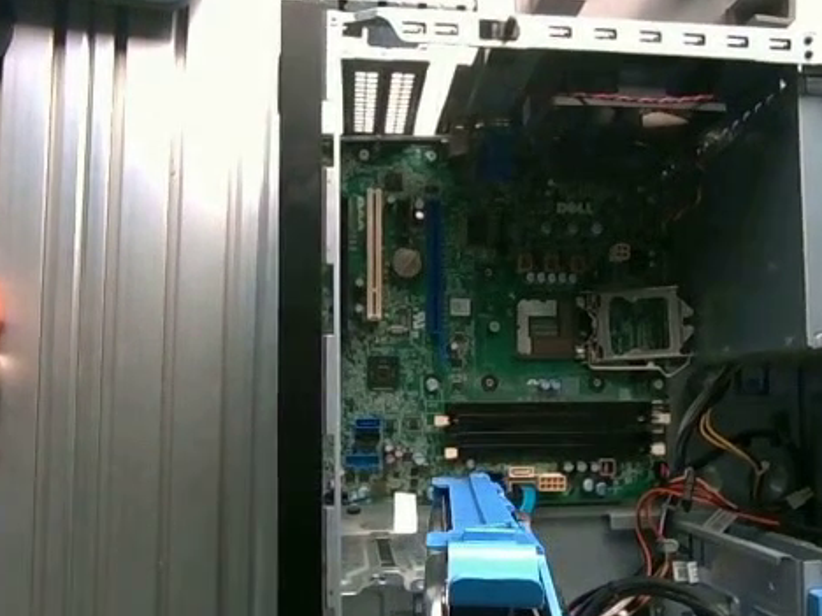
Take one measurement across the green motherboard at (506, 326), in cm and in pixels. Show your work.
Physical size ~ 20.4 cm
Edge pixels: (506, 179), (506, 479)
Apparent size = 479 - 179 = 300 px
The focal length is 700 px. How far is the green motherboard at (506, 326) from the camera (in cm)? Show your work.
Depth = focal length * physical size / apparent size = 700 * 20.4 / 300 = 47.6 cm
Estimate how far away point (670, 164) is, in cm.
47.7
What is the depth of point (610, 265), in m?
0.480
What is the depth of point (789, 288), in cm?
35.8
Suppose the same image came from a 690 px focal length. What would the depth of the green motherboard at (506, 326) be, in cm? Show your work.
Depth = focal length * physical size / apparent size = 690 * 20.4 / 300 = 46.9 cm
